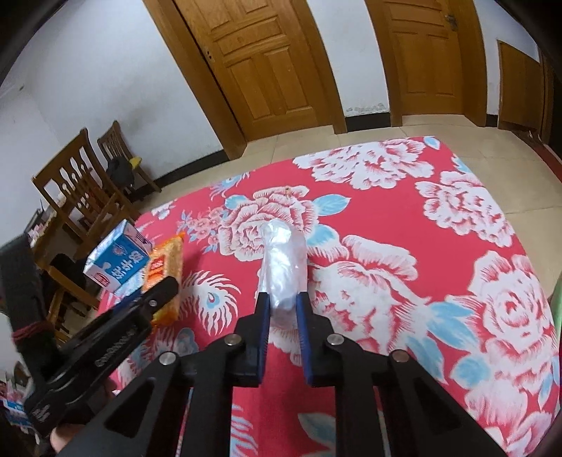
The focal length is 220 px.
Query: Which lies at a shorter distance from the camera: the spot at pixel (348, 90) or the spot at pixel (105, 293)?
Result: The spot at pixel (105, 293)
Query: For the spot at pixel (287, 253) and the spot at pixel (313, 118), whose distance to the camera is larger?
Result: The spot at pixel (313, 118)
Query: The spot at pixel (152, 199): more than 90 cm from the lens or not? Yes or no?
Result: Yes
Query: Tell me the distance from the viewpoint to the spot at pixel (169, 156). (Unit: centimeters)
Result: 170.3 cm
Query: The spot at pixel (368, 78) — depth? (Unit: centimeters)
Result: 104.3 cm
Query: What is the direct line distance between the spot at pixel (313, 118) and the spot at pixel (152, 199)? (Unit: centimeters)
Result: 174.8 cm
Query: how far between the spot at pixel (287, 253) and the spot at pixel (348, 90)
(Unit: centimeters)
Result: 153.5 cm
